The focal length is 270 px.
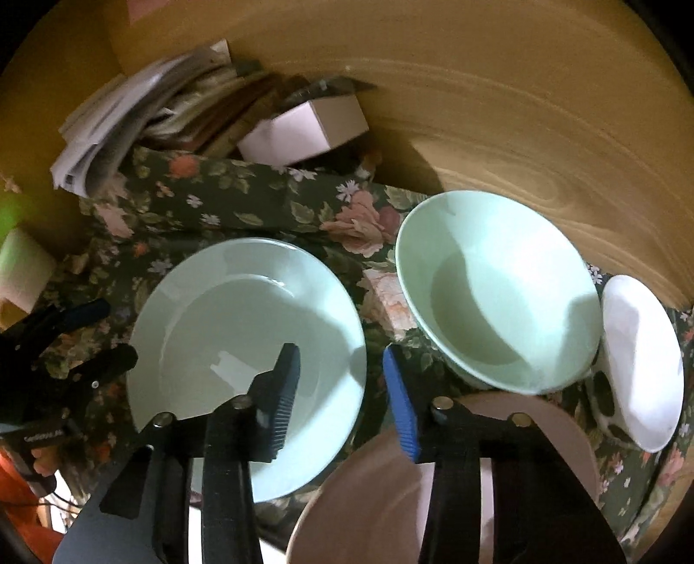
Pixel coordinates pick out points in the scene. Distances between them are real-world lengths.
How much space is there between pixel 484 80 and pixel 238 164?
166 millimetres

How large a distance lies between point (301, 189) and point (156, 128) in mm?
116

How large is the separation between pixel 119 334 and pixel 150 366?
2.58 inches

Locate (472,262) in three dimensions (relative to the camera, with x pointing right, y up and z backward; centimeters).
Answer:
(10.2, 2.0, -18.7)

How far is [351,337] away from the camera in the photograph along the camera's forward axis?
151mm

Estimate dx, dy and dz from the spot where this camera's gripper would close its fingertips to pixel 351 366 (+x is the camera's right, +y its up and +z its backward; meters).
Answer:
(0.006, -0.007, -0.015)

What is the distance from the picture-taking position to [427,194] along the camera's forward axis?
0.723ft

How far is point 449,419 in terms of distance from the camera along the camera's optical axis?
65 millimetres

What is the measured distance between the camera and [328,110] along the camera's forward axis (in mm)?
140

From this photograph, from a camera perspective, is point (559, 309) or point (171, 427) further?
point (559, 309)

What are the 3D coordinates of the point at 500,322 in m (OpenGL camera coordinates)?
(0.115, -0.024, -0.165)

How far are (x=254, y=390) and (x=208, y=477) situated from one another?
3.7cm

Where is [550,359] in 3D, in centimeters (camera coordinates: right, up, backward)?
(12.4, -4.2, -11.8)

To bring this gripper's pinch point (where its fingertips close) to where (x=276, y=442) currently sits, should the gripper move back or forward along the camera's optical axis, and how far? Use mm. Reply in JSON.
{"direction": "back", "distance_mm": 59}

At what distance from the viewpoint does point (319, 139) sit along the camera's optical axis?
0.142 m

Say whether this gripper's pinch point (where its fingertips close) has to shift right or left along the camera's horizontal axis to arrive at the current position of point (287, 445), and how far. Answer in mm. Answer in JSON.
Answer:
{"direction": "left", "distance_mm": 32}

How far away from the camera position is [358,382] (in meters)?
0.137

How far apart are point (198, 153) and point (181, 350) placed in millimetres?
142

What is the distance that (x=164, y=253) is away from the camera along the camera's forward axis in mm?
222

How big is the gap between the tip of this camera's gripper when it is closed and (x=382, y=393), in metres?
0.041

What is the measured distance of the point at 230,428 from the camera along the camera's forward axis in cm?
6.2

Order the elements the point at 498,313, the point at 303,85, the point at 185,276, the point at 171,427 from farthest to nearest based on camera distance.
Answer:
the point at 185,276
the point at 498,313
the point at 303,85
the point at 171,427

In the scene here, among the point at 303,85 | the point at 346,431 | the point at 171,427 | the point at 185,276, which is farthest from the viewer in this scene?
the point at 185,276

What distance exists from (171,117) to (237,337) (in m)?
0.162

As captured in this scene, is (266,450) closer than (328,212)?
Yes

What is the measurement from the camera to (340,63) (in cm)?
14.8

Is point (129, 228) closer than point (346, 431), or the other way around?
point (346, 431)
